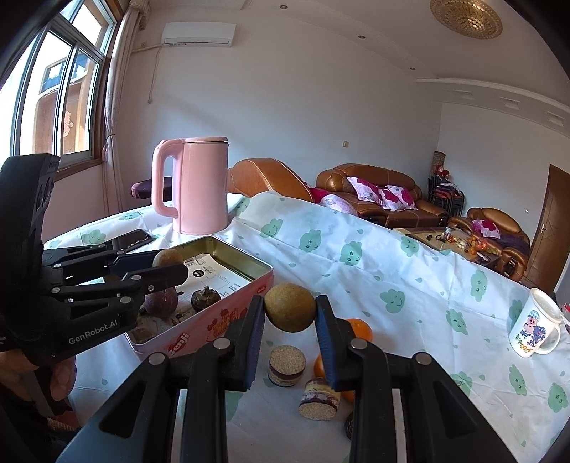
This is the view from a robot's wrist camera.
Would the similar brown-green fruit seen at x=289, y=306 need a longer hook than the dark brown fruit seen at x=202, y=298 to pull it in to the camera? No
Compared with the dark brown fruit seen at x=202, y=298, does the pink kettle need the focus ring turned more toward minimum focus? No
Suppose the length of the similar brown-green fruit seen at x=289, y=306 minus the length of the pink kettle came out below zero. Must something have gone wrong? No
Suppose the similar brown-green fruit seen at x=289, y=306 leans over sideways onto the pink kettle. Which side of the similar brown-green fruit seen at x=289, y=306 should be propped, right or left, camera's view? Left
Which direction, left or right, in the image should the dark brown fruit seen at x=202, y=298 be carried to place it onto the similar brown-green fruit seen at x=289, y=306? Right
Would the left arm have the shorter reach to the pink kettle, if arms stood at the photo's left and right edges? Yes
